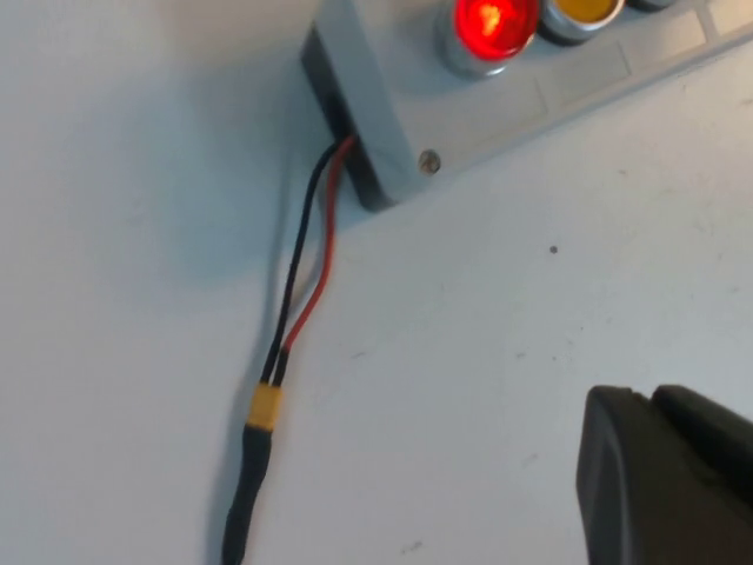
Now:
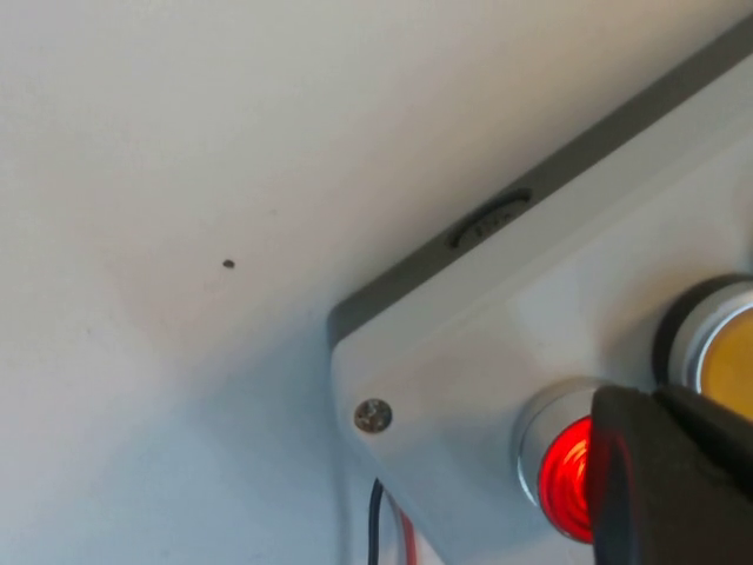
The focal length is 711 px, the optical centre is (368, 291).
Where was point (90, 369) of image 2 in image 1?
[124, 59]
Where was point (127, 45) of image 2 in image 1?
out of view
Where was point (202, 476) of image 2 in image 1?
[186, 159]
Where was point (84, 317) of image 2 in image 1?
[129, 22]
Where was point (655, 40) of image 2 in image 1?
out of view
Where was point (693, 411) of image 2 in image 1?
on the gripper
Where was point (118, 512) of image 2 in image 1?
[116, 171]
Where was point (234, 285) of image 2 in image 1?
[238, 29]
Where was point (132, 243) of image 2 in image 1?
out of view
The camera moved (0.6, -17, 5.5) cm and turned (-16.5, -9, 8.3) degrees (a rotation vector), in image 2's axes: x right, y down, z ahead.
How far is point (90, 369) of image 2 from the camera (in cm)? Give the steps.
Match in image 1: (124, 59)
Lens distortion: small
Without the rotation = (124, 59) rotated by (16.5, 9, -8.3) degrees = (170, -144)
Parallax in y = -144 − 369 = -513 px
Pixels from centre = -144 − 291 = -435 px
Depth = (focal length × move down − pixels from centre × move ahead) ÷ parallax = (711 × (-17) − (-435) × 5.5) ÷ (-513) = (-12087 − (-2392.5)) ÷ (-513) = -9694.5 ÷ (-513) = 18.9 cm
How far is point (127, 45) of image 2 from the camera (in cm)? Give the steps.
Match in image 1: out of view, so can't triangulate
Estimated depth ≈ 17.5 cm
